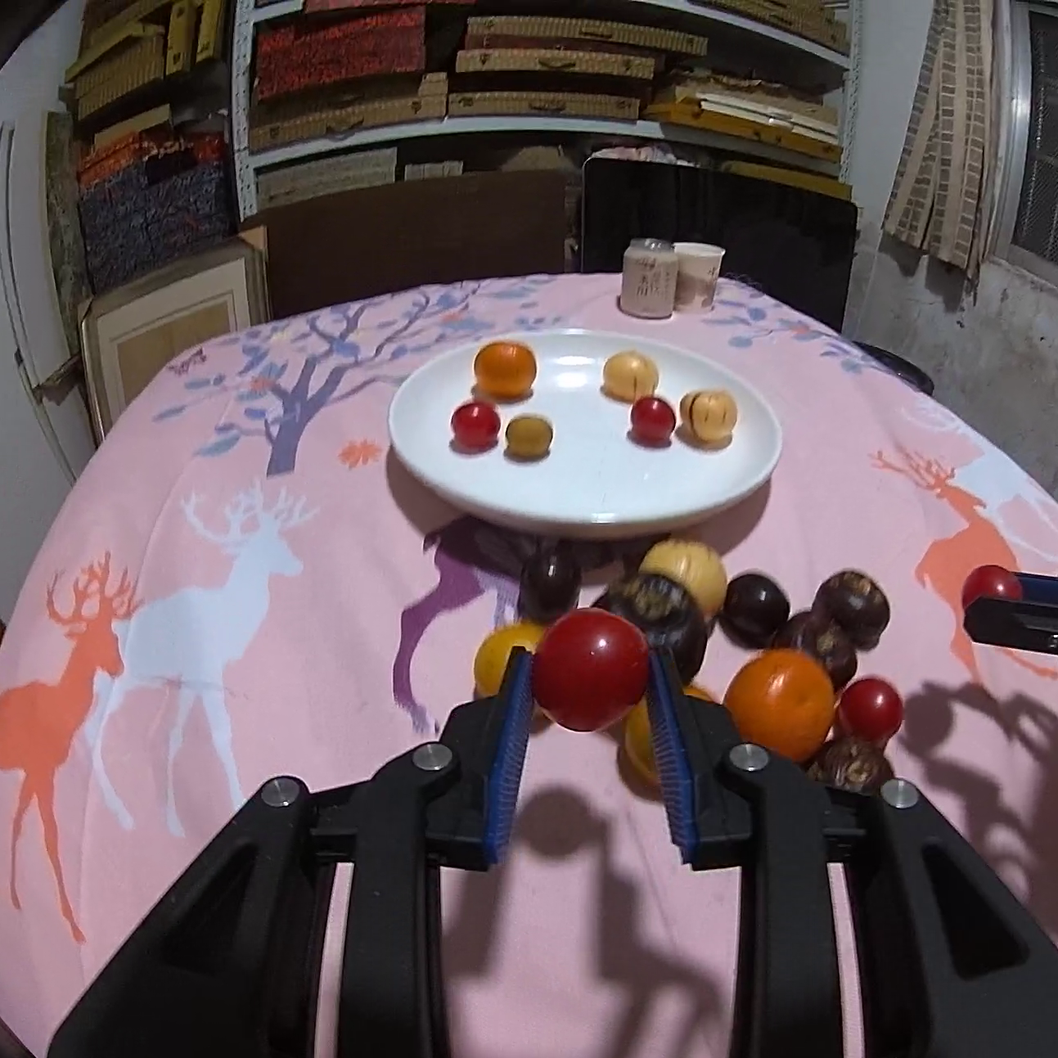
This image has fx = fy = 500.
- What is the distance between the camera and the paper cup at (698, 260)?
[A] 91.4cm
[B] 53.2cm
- [B] 53.2cm
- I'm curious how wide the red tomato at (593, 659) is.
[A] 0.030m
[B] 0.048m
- [A] 0.030m
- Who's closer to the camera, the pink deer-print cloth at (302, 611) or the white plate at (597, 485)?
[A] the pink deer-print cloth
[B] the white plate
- [A] the pink deer-print cloth
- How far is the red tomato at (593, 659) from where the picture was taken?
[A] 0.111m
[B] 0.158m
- [A] 0.111m
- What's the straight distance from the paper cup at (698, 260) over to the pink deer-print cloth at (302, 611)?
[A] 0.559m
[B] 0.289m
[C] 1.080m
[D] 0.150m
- [A] 0.559m
